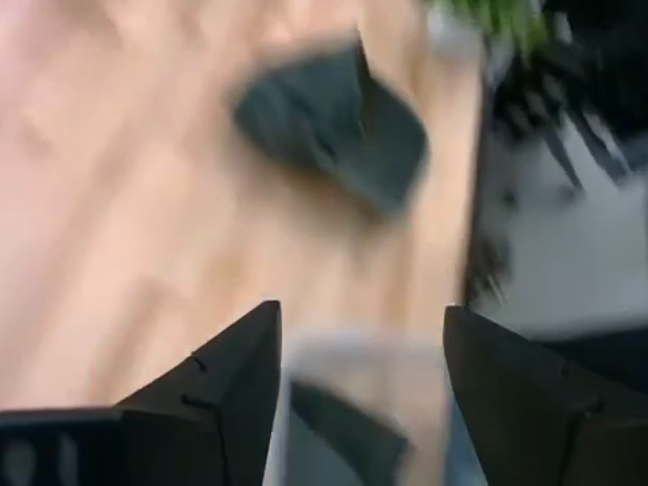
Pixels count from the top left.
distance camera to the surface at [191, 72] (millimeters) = 472
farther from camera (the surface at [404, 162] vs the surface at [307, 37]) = surface at [307, 37]
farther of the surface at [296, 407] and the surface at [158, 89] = surface at [158, 89]
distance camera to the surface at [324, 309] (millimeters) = 436
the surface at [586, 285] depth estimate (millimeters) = 1526
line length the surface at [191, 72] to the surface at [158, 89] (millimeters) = 44
